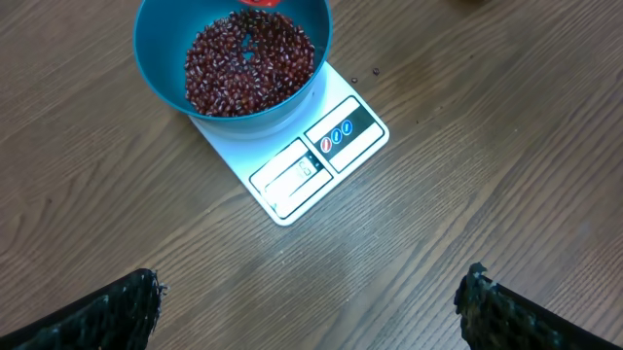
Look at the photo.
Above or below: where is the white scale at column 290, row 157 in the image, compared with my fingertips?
The white scale at column 290, row 157 appears above the fingertips in the image.
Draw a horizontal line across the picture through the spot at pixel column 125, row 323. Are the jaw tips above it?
Yes.
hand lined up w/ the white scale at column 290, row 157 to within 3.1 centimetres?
no
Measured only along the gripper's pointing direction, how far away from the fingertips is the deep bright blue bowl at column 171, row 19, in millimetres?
The deep bright blue bowl at column 171, row 19 is 263 millimetres ahead.
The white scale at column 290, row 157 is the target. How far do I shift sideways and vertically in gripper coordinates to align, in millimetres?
The in-plane displacement from the gripper axis to the white scale at column 290, row 157 amounts to 23 millimetres to the left and 54 millimetres down.
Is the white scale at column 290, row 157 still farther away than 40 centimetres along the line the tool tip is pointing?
no
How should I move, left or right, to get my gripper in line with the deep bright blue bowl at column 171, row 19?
left
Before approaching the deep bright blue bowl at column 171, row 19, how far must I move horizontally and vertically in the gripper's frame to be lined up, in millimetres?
In the gripper frame, pointing the fingers straight at the deep bright blue bowl at column 171, row 19 calls for a shift of 134 millimetres to the left and 74 millimetres up.
